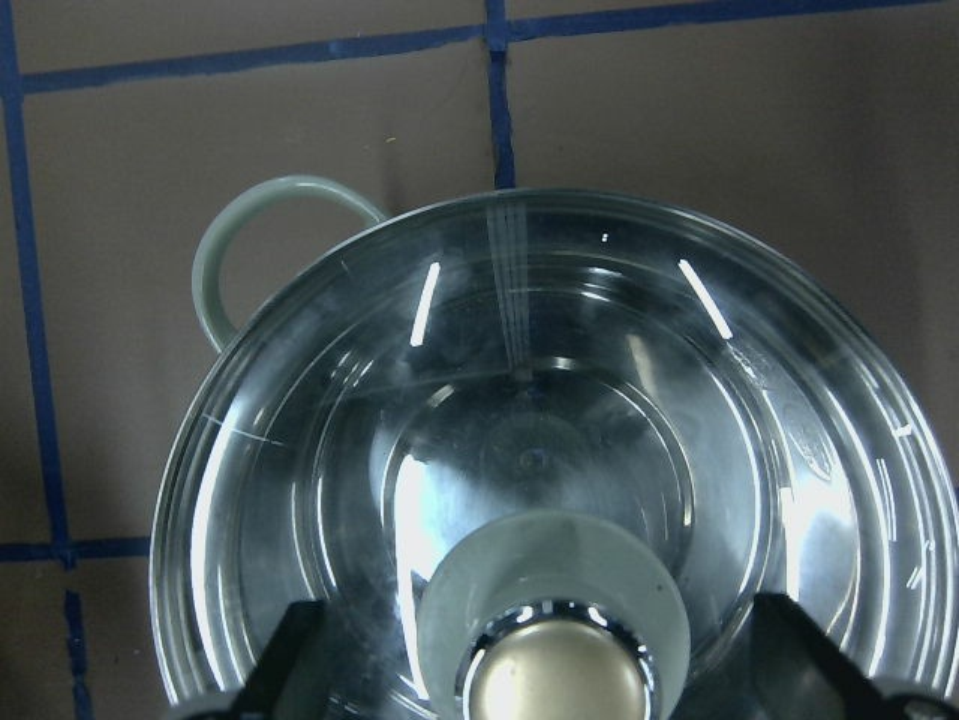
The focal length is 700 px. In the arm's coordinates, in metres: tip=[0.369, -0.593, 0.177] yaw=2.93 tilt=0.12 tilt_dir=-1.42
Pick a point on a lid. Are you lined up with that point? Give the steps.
Lid: pixel (594, 416)
Spot straight below the gripper: (533, 611)
Offset right in the image ≈ 0.029 m
Offset up in the image ≈ 0.033 m
Image right, in the arm's axes = (cos(yaw), sin(yaw)) = (cos(2.93), sin(2.93)) = (-0.978, 0.210)
Image up, in the arm's axes = (-sin(yaw), cos(yaw)) = (-0.210, -0.978)
Move = offset right × image right + offset up × image up = 0.029 × (-0.978, 0.210) + 0.033 × (-0.210, -0.978) = (-0.035, -0.026) m
Goal = tip + move = (0.369, -0.593) + (-0.035, -0.026) = (0.334, -0.619) m
Length of the move = √((-0.035)² + (-0.026)²) = 0.044 m
Lined up (within 0.02 m)? 0.044 ≥ 0.02, so no
